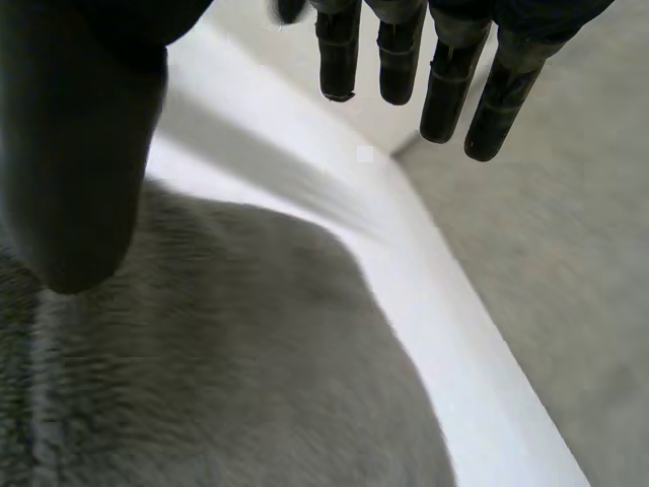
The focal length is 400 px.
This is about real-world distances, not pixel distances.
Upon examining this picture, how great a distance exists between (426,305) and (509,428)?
0.539ft

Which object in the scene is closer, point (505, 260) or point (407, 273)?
point (407, 273)

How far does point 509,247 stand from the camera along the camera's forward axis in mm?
693

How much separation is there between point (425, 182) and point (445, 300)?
376mm

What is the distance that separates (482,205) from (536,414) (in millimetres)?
370

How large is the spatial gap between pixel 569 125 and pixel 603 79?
3.45 inches

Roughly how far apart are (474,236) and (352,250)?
1.353 feet

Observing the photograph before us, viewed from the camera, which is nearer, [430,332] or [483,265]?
[430,332]

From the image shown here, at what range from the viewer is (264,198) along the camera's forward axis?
0.352 metres

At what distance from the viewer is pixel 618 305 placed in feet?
1.840

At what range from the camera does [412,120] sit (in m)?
0.861

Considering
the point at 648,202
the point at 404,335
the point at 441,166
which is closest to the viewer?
the point at 404,335

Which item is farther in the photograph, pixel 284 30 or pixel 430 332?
pixel 284 30

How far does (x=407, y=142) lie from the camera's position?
0.908 m

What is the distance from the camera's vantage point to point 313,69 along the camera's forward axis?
709mm

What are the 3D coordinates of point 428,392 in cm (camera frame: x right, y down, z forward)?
(9.7, 13.7, 35.9)

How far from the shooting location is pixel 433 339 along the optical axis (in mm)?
441

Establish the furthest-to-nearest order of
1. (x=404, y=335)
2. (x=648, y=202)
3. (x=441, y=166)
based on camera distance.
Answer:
1. (x=441, y=166)
2. (x=648, y=202)
3. (x=404, y=335)

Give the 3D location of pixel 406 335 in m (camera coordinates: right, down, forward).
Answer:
(0.084, 0.094, 0.395)

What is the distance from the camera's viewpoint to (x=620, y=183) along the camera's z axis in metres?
0.603

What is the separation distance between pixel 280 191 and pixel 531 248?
19.15 inches

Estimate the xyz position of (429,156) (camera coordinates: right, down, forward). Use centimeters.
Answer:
(23.8, -18.3, 87.5)

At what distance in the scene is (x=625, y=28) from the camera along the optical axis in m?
0.663
